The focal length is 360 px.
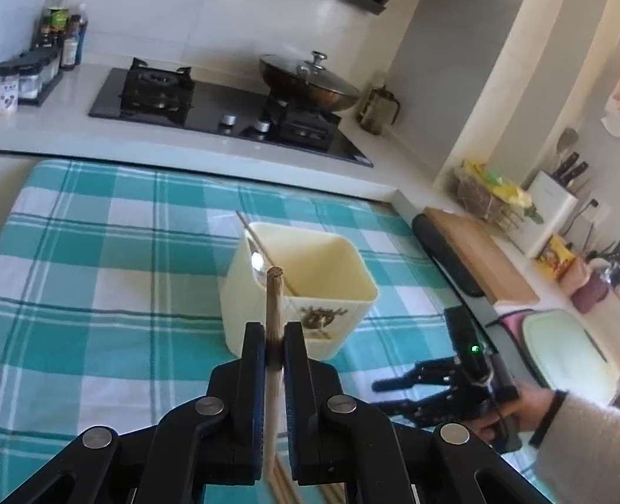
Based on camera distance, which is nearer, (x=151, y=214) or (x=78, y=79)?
(x=151, y=214)

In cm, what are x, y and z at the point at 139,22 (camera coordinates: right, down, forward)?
(-51.9, -72.9, 89.3)

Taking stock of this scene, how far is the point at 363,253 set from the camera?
2.450 feet

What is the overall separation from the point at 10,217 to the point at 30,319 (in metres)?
0.209

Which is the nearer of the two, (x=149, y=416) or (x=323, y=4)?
(x=149, y=416)

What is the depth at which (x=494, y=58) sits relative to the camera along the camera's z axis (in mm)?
889

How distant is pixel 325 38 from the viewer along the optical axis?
3.801 feet

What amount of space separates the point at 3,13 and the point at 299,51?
975 mm

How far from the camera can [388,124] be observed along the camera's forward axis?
1314 mm

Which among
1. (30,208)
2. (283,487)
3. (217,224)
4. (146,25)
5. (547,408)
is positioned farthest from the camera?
(146,25)

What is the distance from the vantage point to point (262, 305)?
0.375m

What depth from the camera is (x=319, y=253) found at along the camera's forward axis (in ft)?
1.669

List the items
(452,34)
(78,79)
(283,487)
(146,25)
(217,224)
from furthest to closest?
1. (452,34)
2. (146,25)
3. (78,79)
4. (217,224)
5. (283,487)

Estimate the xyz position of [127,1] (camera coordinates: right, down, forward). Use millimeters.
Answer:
(-545, -783, 828)

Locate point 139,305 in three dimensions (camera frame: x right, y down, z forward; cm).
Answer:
(-21.9, 7.0, 43.1)

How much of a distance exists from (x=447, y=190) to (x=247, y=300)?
948mm

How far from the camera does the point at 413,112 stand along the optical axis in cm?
120.8

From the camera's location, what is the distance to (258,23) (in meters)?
1.043

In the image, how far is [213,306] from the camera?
19.12 inches

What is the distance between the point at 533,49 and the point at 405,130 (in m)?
0.570

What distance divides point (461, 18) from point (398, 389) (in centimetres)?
117.2

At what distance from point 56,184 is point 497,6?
1280mm
